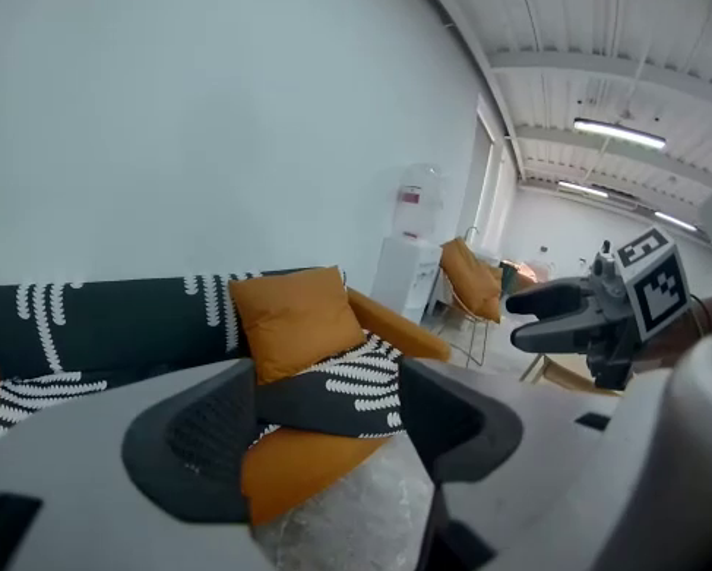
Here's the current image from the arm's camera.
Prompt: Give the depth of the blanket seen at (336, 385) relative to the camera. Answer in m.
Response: 0.74

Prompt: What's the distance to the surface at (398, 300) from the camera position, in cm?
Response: 139

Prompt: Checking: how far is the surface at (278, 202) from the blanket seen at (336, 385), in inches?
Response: 28

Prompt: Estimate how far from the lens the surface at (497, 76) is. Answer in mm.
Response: 1539

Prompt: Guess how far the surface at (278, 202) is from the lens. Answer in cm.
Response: 80

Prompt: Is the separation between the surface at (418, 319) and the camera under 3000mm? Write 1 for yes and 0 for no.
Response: 1

